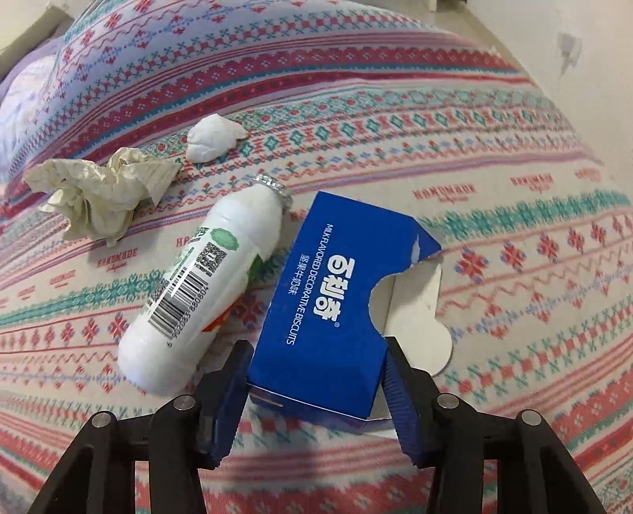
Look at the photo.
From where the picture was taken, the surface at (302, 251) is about 4.1 inches away.
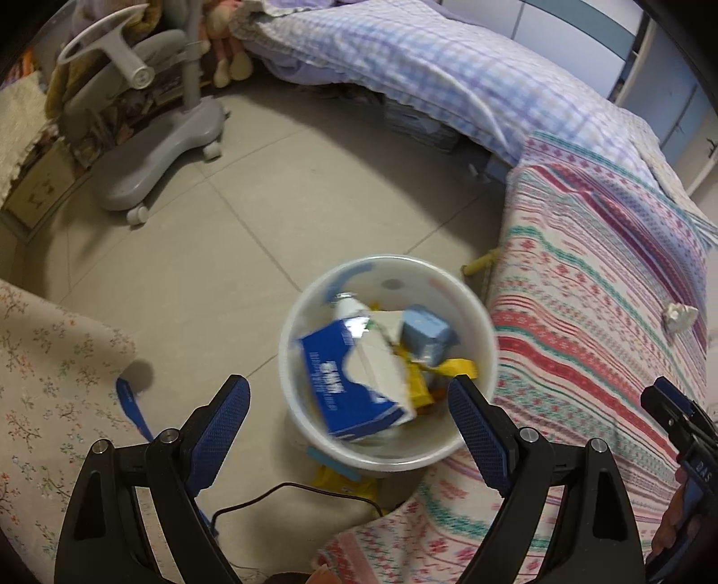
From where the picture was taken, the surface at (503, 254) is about 11.2 inches away.
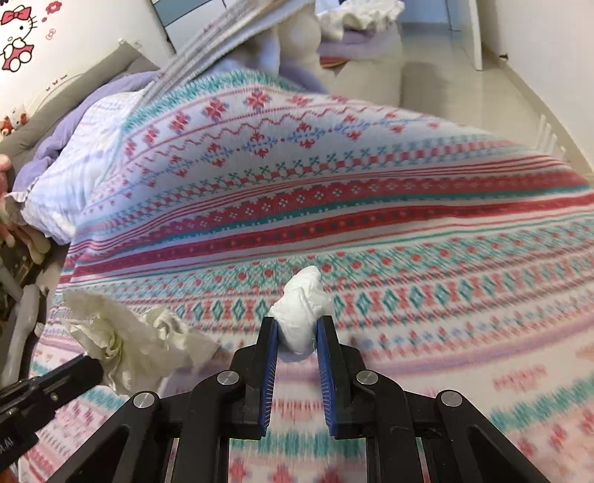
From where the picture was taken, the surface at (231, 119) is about 6.2 inches away.
